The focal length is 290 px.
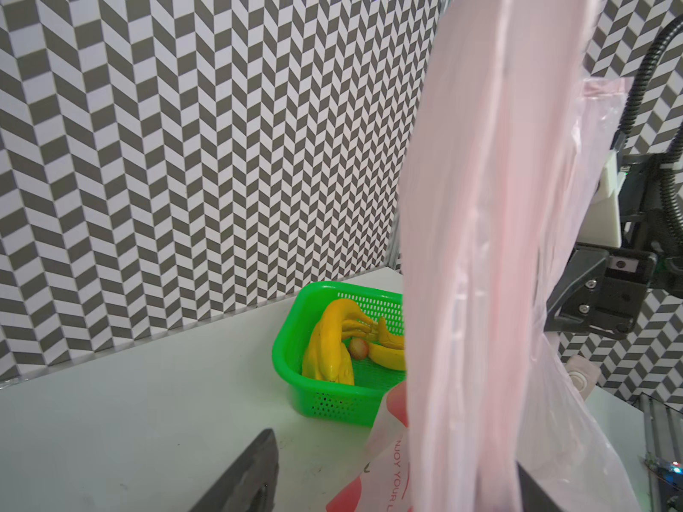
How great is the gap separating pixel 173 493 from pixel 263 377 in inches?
6.84

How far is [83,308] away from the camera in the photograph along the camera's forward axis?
466 mm

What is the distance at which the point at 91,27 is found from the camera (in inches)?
15.07

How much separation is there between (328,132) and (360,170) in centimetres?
13.8

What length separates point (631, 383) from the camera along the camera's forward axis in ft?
1.841

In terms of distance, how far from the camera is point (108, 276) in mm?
472

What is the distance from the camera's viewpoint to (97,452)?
344mm

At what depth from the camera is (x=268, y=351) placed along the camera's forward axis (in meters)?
0.520

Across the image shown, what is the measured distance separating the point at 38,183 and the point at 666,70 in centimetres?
98.3

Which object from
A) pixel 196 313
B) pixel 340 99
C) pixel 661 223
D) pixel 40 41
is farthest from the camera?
pixel 340 99

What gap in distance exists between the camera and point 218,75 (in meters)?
0.473

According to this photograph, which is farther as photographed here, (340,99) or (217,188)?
(340,99)

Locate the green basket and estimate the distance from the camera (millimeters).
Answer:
(296, 355), 449 millimeters

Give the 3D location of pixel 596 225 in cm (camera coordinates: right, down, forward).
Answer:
(20.9, -2.5, 21.9)

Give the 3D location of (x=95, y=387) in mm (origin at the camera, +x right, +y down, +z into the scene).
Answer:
(-338, 172, 419)

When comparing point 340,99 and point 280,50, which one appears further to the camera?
point 340,99

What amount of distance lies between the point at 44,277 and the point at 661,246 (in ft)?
2.379

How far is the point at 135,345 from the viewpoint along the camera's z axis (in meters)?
0.510
